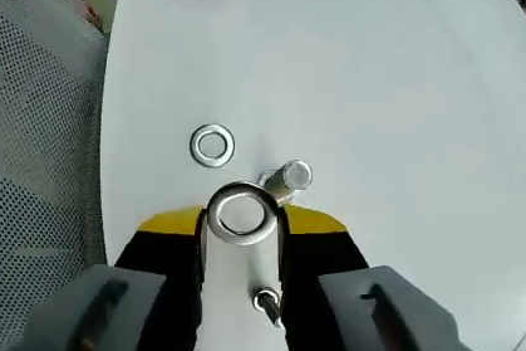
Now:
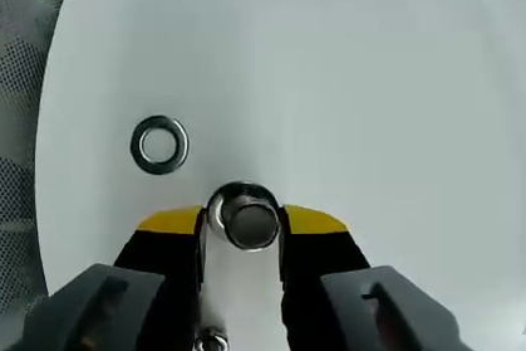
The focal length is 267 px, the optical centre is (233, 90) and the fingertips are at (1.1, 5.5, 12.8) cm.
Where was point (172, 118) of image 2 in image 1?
[220, 126]
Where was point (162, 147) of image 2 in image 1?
[214, 148]
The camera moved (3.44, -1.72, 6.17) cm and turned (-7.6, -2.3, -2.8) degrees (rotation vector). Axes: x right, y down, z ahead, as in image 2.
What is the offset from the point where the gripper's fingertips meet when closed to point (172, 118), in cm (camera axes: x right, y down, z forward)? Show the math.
Same point in image 1: (220, 126)
Lens distortion: small
Without the rotation = (220, 126) rotated by (7.6, 2.3, 2.8) degrees = (230, 90)
Shift in x = 230 - 172 = 58 px
Pixels from centre = 230 - 233 = -3 px
Depth = (focal length * move right - pixels from centre * move ahead) / shift = (267 * 3.44 - (-3) * 6.17) / 58 = (918.48 - (-18.51)) / 58 = 936.99 / 58 = 16.2 cm
Right of the camera: about -3.8 cm
Down from the camera: about 1.8 cm
Offset = (right, down, depth) - fingertips = (-3.8, 1.8, 16.2) - (1.1, 5.5, 12.8) = (-4.9, -3.7, 3.4) cm
Between the fingers? no
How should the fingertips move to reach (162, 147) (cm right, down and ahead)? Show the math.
Same point in image 1: (214, 148)
Lens distortion: small
Without the rotation = (214, 148) rotated by (7.6, 2.3, 2.8) degrees = (223, 111)
Shift in x = 223 - 162 = 61 px
Pixels from centre = 223 - 233 = -10 px
Depth = (focal length * move right - pixels from centre * move ahead) / shift = (267 * 3.44 - (-10) * 6.17) / 61 = (918.48 - (-61.7)) / 61 = 980.18 / 61 = 16.1 cm
Right of the camera: about -4.5 cm
Down from the camera: about 3.6 cm
Offset = (right, down, depth) - fingertips = (-4.5, 3.6, 16.1) - (1.1, 5.5, 12.8) = (-5.6, -1.9, 3.3) cm
Between the fingers? no
